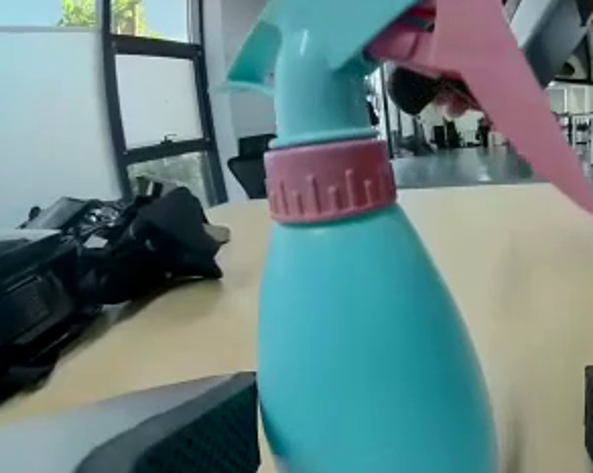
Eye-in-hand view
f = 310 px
[INFO] the surface at (210, 122) camera range (meters): 2.95
[INFO] the surface at (161, 242) distance from viewpoint (meters): 0.39
[INFO] the surface at (202, 167) z-depth (meters): 3.00
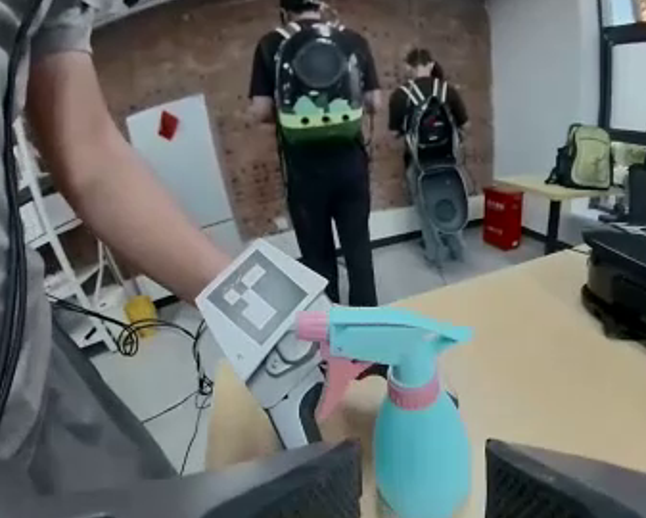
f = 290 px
[INFO] the surface at (620, 352) camera range (meters): 0.23
[INFO] the surface at (399, 236) distance from viewpoint (meters): 2.93
[INFO] the surface at (334, 386) z-depth (meters): 0.20
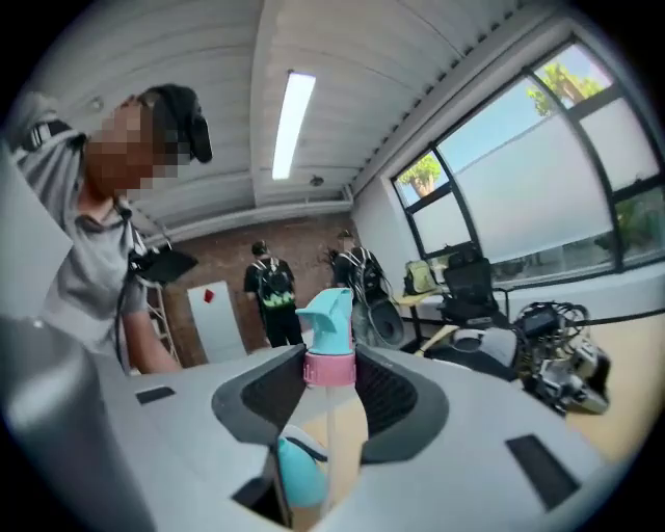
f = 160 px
[INFO] the surface at (468, 275) camera range (meters): 1.31
[INFO] the surface at (366, 161) distance from viewpoint (meters): 2.31
[INFO] the surface at (360, 177) z-depth (meters): 2.63
